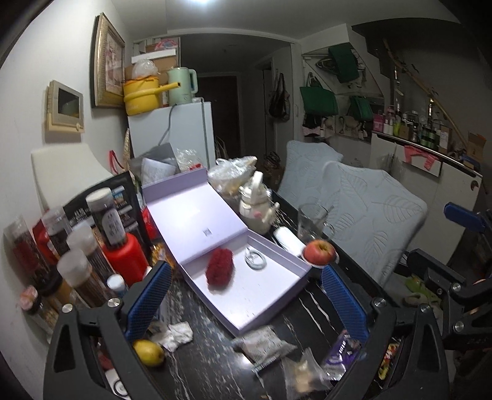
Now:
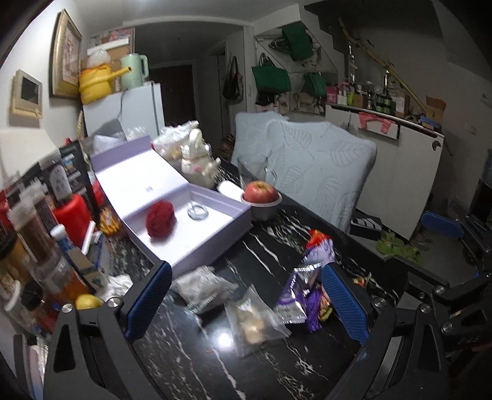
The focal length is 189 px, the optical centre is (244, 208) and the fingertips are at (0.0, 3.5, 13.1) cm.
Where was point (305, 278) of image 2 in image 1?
[351, 342]
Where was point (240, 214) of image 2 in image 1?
[302, 276]
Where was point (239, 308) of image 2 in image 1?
[297, 368]
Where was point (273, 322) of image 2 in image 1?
[321, 378]
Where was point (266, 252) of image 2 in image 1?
[319, 311]
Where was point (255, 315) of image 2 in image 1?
[309, 373]
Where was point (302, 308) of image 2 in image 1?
[345, 368]
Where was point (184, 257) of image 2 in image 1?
[251, 320]
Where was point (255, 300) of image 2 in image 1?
[310, 362]
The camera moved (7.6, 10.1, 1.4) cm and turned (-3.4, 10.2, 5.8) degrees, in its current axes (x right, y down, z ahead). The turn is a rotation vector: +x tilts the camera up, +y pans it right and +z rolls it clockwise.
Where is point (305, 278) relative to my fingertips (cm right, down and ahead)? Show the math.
Same point in image 1: (351, 342)
Lens distortion: too large to triangulate
Estimated depth: about 26.2 cm
Right of the camera: about 9.2 cm
Down from the camera: about 10.5 cm
From the fingertips = (right, down, depth) - fingertips = (9.2, 10.5, 26.2) - (0.0, 3.5, 13.1) = (9.2, 7.0, 13.1) cm
Between the fingers? no
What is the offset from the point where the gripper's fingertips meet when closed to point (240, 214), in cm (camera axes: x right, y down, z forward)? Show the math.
Same point in image 1: (302, 276)
Lens distortion: too large to triangulate
Estimated depth: about 38.8 cm
Right of the camera = (x - centre x) * depth / focal length = (240 - 244) * 38.8 / 189 = -0.8 cm
Down from the camera = (y - centre y) * depth / focal length = (214 - 208) * 38.8 / 189 = 1.2 cm
From the fingertips = (right, down, depth) - fingertips = (-0.8, 1.2, 38.8) - (0.0, 3.5, 13.1) = (-0.8, -2.3, 25.7) cm
Between the fingers? no
